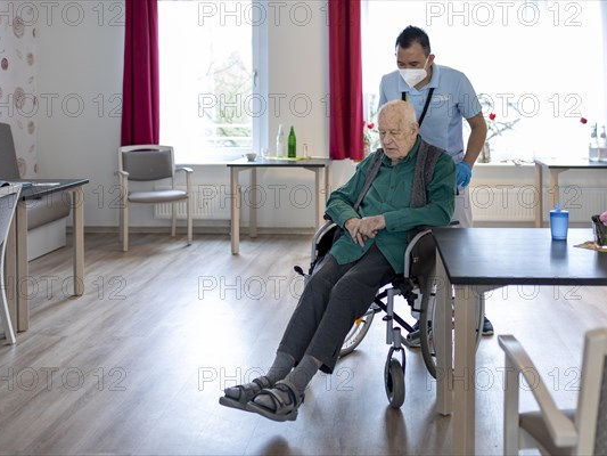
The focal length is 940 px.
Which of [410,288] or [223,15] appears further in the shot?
[223,15]

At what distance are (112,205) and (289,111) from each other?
1.67 m

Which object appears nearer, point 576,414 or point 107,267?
point 576,414

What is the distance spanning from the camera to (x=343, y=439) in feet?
10.1

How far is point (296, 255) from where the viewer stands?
21.9 ft

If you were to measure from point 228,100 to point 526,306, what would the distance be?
3.57 m

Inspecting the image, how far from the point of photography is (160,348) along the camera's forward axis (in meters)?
4.23

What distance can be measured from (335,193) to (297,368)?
90cm

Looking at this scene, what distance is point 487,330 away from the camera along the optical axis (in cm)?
442

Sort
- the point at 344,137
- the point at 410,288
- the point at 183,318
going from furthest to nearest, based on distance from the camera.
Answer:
the point at 344,137 → the point at 183,318 → the point at 410,288

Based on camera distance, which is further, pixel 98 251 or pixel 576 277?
pixel 98 251

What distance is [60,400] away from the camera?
3.51m

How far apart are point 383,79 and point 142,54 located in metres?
3.71

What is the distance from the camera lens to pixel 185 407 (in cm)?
342

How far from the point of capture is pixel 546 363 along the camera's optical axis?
3941 mm

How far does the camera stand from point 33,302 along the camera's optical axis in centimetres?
515

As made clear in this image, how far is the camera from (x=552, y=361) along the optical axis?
3.96 meters

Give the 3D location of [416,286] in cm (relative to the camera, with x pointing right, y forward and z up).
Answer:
(40, 336, -21)

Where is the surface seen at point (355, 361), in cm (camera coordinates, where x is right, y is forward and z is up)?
(22, 401, -57)

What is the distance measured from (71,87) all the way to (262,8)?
1.69 metres

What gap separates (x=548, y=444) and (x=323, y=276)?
5.12ft

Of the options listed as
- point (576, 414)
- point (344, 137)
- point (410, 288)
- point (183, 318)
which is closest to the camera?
point (576, 414)

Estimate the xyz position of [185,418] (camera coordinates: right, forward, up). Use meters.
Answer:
(-0.41, 3.29, -0.67)
